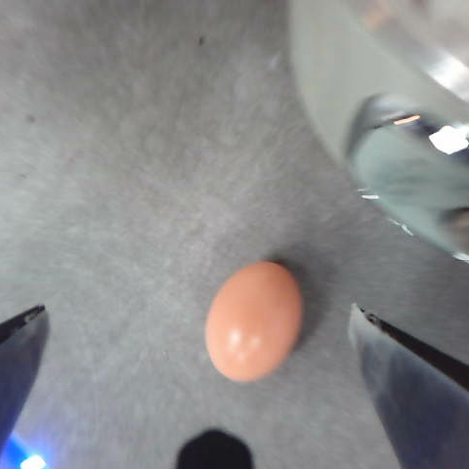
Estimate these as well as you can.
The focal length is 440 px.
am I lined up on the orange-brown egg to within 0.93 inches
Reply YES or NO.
NO
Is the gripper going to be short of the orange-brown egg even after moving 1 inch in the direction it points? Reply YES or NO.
YES
